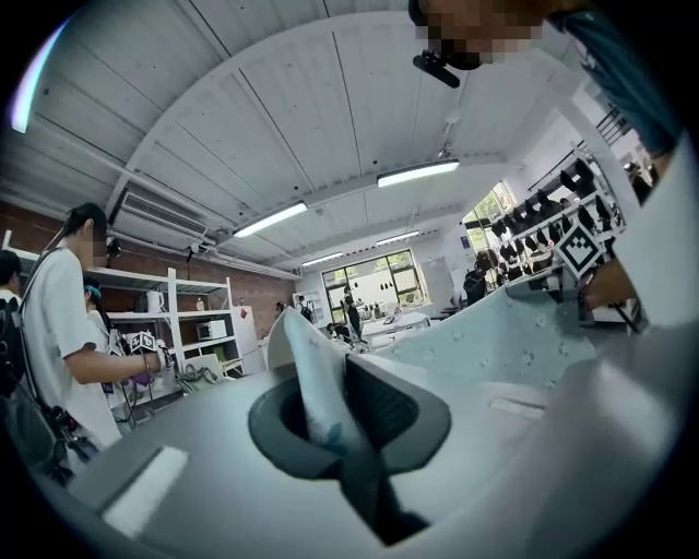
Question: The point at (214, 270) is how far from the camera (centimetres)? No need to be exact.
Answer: roughly 289 centimetres

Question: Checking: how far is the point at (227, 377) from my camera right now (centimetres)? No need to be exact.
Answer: roughly 156 centimetres

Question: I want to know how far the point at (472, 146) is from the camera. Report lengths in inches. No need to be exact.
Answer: roughly 71 inches

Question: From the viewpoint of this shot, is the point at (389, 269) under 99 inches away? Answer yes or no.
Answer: no

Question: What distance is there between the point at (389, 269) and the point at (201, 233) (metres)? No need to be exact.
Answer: roughly 4.95 metres

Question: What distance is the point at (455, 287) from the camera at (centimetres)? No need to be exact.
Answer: roughly 503 centimetres

